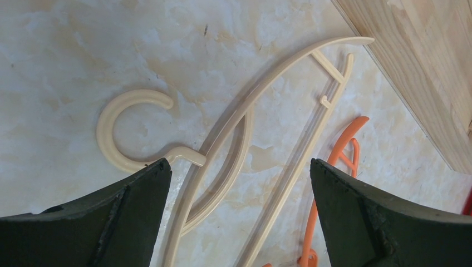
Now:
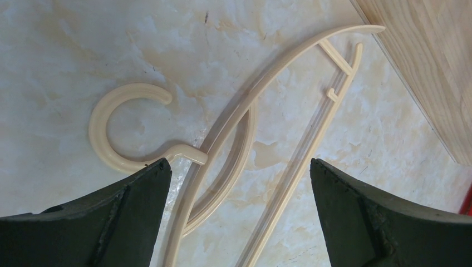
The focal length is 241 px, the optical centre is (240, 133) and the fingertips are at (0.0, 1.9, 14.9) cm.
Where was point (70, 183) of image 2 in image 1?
[78, 181]
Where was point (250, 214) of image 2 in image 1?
[247, 216]
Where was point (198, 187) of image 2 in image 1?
[197, 188]
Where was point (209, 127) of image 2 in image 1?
[207, 131]
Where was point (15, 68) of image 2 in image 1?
[34, 75]
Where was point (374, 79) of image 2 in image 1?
[367, 87]
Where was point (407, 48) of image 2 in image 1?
[396, 58]
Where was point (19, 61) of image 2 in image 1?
[37, 69]
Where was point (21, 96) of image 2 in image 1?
[38, 100]
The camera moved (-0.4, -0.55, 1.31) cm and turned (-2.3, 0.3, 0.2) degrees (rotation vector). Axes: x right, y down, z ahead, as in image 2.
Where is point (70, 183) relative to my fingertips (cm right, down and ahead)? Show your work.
Same point in image 1: (78, 181)
Lens distortion: small
With the camera's turn undone = (78, 181) rotated by (2.3, -0.3, -0.2) degrees = (77, 172)
Shift in y = 172 - 183 = -11 px
Pixels from centre = 172 - 133 = 39 px
Depth = (focal length × move down - pixels from centre × move ahead) / shift = (241 × (-0.55) - 39 × 1.31) / (-11) = (-132.55 - 51.09) / (-11) = -183.64 / (-11) = 16.7 cm
Right of the camera = (x - centre x) × depth / focal length = (70 - 240) × 16.7 / 241 = -11.8 cm
Down from the camera = (y - centre y) × depth / focal length = (183 - 133) × 16.7 / 241 = 3.5 cm
From the fingertips = (right, down, depth) - fingertips = (-11.8, 3.5, 16.7) - (0.0, 1.9, 14.9) = (-11.8, 1.6, 1.8) cm
If I closed now, would that point be between the fingertips? no
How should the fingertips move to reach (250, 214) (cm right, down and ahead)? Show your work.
Same point in image 1: (247, 216)
Lens distortion: small
With the camera's turn undone = (247, 216) rotated by (2.3, -0.3, -0.2) degrees = (246, 205)
Shift in y = 205 - 214 = -9 px, too small to triangulate
Depth by eye ≈ 24.9 cm
Right of the camera = (x - centre x) × depth / focal length = (250 - 240) × 24.9 / 241 = 1.0 cm
Down from the camera = (y - centre y) × depth / focal length = (214 - 133) × 24.9 / 241 = 8.4 cm
From the fingertips = (right, down, depth) - fingertips = (1.0, 8.4, 24.9) - (0.0, 1.9, 14.9) = (1.0, 6.5, 10.0) cm
If I closed now, would that point be between the fingertips? no
